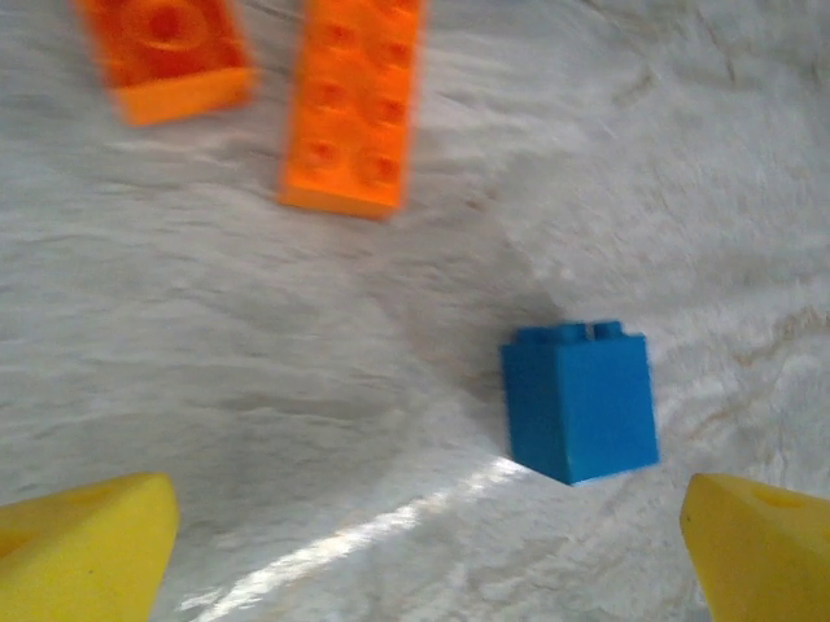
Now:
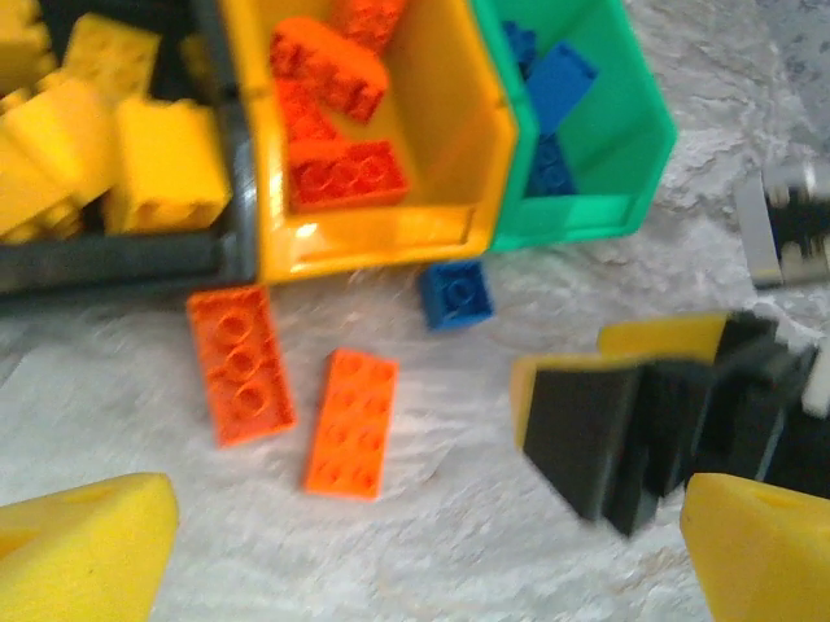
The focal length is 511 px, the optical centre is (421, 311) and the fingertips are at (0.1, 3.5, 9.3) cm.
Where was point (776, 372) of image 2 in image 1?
out of view
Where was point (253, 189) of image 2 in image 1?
out of view
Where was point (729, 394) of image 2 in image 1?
out of view
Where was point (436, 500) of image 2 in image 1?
[494, 230]
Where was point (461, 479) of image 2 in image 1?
[531, 203]
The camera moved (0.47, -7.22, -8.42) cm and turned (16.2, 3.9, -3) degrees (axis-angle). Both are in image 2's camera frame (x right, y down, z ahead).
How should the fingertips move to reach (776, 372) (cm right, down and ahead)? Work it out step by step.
Same point in image 1: out of view, so can't triangulate
Depth: about 15.7 cm
Right of the camera: about 11.1 cm
Down from the camera: about 1.9 cm
From the fingertips = (right, down, depth) - fingertips = (11.1, 1.9, 15.7) - (0.1, 3.5, 9.3) = (11.0, -1.6, 6.4) cm
If I closed now, would that point be between the fingertips? no
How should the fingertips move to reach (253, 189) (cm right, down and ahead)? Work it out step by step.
Same point in image 1: out of view, so can't triangulate
Depth: about 19.3 cm
Right of the camera = (x - centre x) * depth / focal length = (253 - 421) * 19.3 / 511 = -6.3 cm
Down from the camera = (y - centre y) * depth / focal length = (189 - 311) * 19.3 / 511 = -4.6 cm
From the fingertips = (right, down, depth) - fingertips = (-6.3, -4.6, 19.3) - (0.1, 3.5, 9.3) = (-6.4, -8.1, 10.0) cm
If I closed now, would that point be between the fingertips? no
